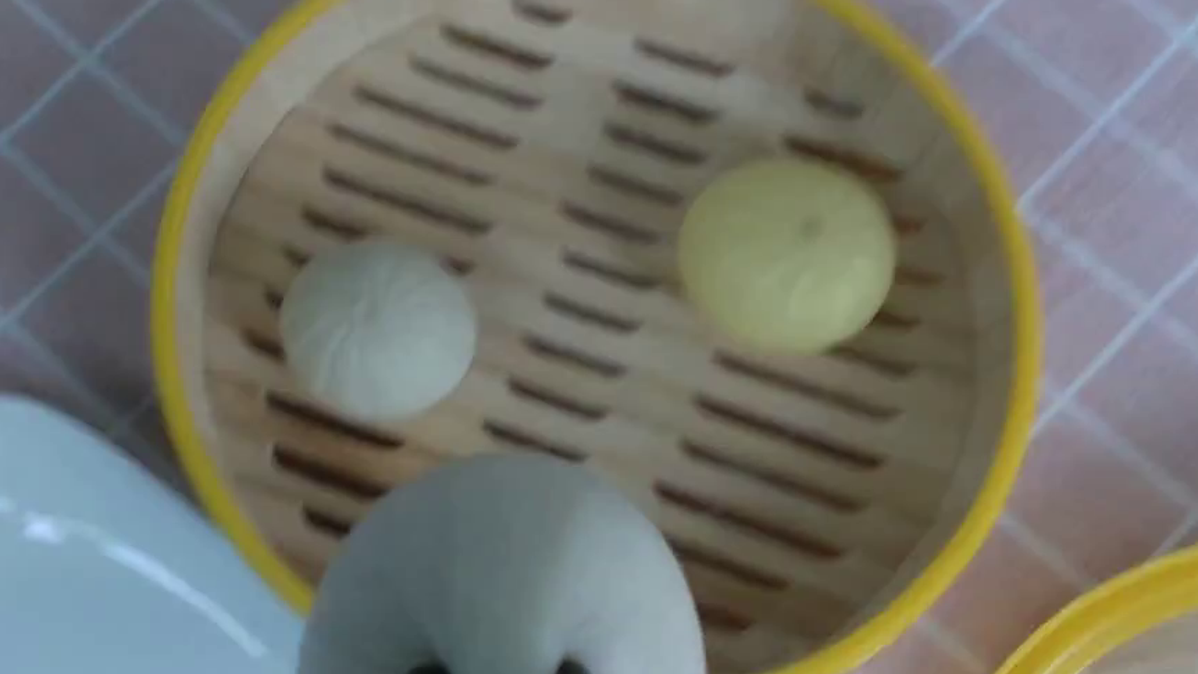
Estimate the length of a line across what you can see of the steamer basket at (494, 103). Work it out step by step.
Actual span ≈ 22.3 cm
Edges: (173, 188), (1033, 398)
Apparent span = sqrt((1033 - 173)^2 + (398 - 188)^2) = 885 px
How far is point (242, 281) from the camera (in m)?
0.363
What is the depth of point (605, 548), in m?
0.114
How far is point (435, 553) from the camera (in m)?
0.115
